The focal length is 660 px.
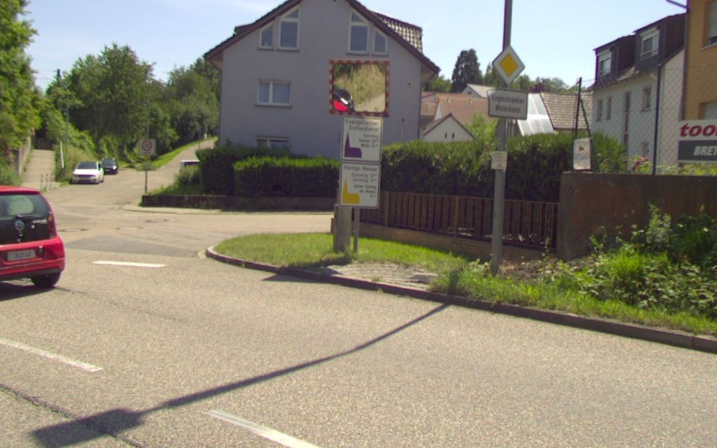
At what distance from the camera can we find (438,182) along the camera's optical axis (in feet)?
43.7

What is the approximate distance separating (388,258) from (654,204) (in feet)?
13.8

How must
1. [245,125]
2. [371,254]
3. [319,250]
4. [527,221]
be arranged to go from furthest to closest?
[245,125], [319,250], [371,254], [527,221]

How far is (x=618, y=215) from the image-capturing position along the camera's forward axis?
28.8ft

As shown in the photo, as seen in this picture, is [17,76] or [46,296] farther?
[17,76]

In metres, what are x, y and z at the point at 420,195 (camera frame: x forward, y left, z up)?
(13.83, -1.29, 0.59)

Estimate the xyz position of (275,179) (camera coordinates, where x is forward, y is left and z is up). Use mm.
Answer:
(28403, 3598, 1848)

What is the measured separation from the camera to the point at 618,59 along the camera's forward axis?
37.3m

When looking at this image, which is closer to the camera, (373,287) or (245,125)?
(373,287)

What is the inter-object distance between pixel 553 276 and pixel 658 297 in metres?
1.33

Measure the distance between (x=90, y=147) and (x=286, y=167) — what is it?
166 ft

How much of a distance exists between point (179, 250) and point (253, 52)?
20.3m

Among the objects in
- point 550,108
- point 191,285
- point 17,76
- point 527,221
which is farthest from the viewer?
point 550,108

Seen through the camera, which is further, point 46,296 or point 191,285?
point 191,285

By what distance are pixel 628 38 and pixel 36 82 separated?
3337 cm

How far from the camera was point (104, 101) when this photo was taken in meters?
76.4

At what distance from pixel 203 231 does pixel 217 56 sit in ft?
52.9

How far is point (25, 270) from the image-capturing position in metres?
8.03

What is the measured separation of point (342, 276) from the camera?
32.7 ft

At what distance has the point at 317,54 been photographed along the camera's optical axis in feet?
108

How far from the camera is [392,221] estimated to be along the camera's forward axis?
47.9ft

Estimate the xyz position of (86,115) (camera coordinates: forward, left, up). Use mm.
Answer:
(77197, 32340, 12412)

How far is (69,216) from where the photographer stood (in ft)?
28.9
